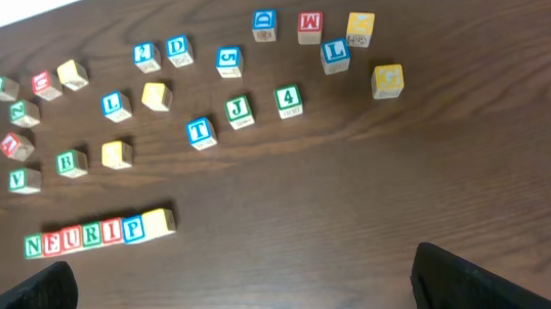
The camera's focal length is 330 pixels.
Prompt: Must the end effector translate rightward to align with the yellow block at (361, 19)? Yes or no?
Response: yes

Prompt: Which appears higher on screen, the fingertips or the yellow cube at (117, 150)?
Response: The yellow cube at (117, 150) is higher in the frame.

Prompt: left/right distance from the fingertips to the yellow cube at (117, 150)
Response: The lateral move that lines the hand up with the yellow cube at (117, 150) is 16.2 cm to the left.

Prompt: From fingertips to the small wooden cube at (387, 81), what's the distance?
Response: The straight-line distance between the gripper tips and the small wooden cube at (387, 81) is 37.2 cm.

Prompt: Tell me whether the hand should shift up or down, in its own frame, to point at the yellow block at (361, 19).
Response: In gripper coordinates, pointing straight at the yellow block at (361, 19) requires the gripper to move up.

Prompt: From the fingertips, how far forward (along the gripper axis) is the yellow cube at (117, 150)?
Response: Along where the gripper points, the separation between its tips and the yellow cube at (117, 150) is 34.6 cm.

